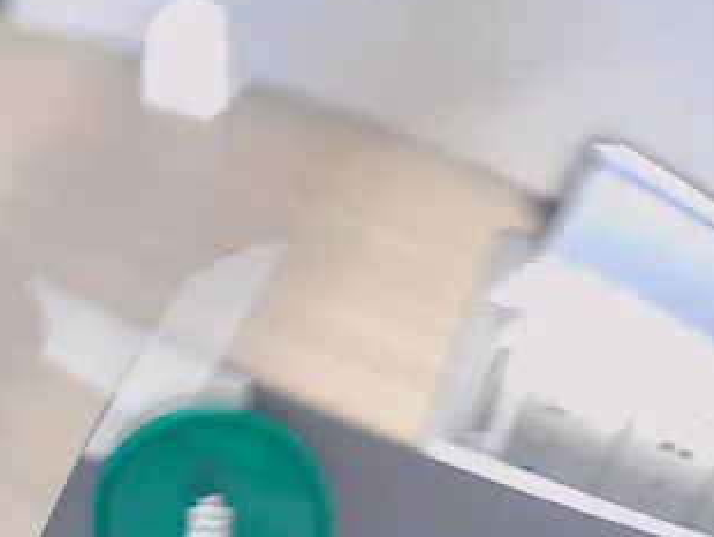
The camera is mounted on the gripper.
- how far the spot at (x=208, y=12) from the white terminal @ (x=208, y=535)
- 22.2 centimeters.
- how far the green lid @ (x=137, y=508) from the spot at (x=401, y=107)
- 19.9 centimeters.
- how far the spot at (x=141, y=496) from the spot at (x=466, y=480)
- 12.4 centimeters.
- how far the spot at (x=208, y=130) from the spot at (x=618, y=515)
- 26.6 centimeters.
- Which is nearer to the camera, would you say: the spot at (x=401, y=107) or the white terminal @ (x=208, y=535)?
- The white terminal @ (x=208, y=535).
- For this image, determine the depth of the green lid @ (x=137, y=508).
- 21.6 centimeters.
